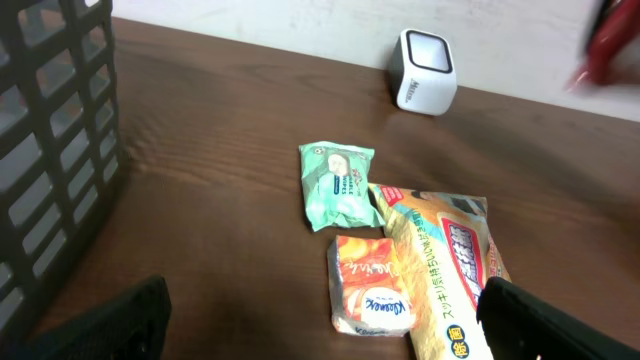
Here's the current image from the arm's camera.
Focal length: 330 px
How much space is there between your fingertips and the green pack? [cm]
22.9 cm.
State whether the packet at x=436, y=228 appears left or right of the gripper.
Right.
tcp to the packet at x=436, y=228 along the approach axis, how far
[cm]
14.5 cm.
